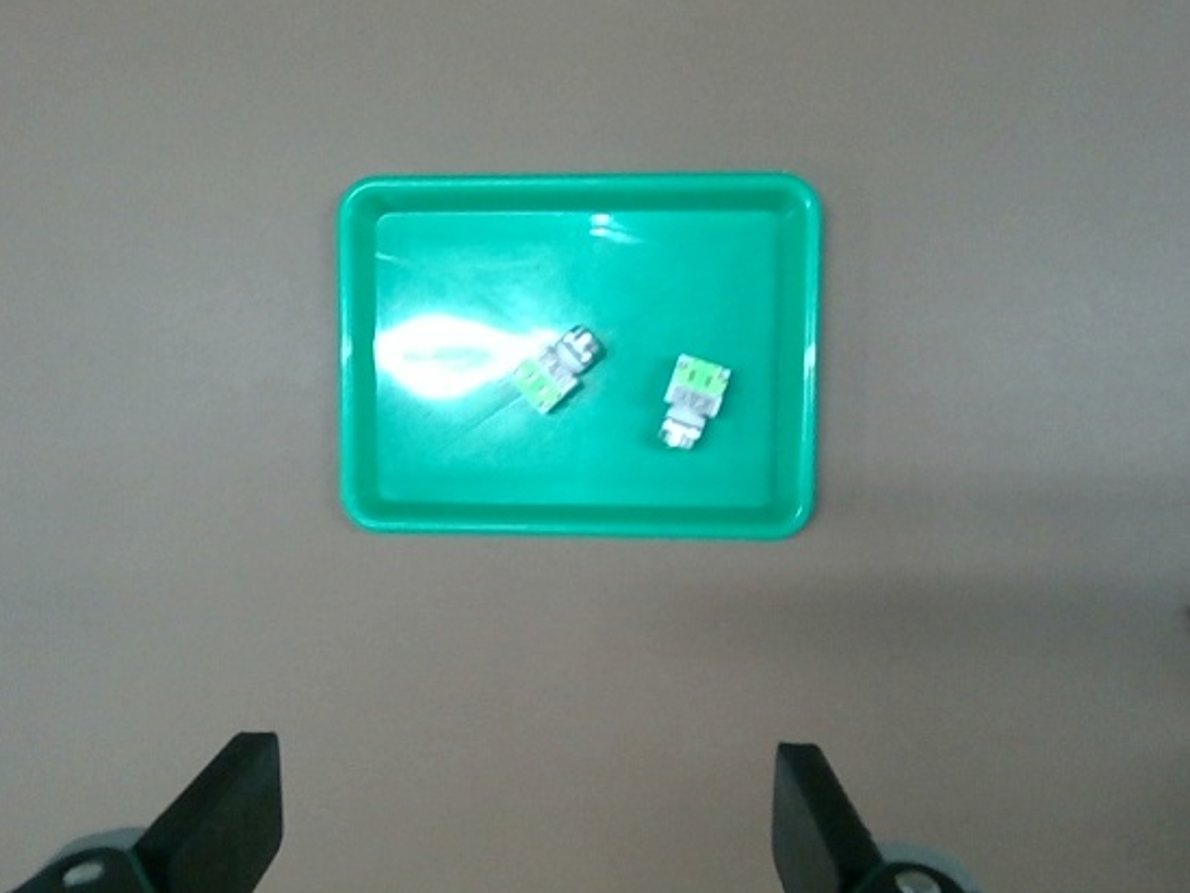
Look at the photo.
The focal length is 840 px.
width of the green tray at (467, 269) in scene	33.5 centimeters
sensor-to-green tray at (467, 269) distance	61.4 centimeters
